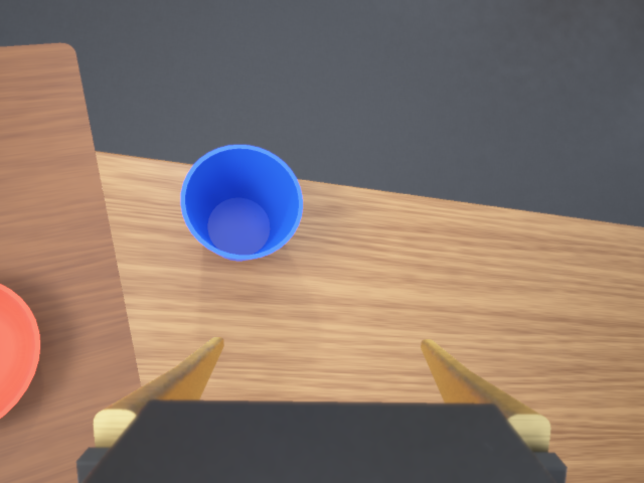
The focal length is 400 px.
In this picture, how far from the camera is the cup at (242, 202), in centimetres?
36
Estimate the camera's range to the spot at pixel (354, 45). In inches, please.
55
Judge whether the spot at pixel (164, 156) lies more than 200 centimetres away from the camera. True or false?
false
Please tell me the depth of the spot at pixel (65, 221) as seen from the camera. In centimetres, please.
32
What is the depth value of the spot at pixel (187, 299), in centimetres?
33
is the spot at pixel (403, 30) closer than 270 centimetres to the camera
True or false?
true
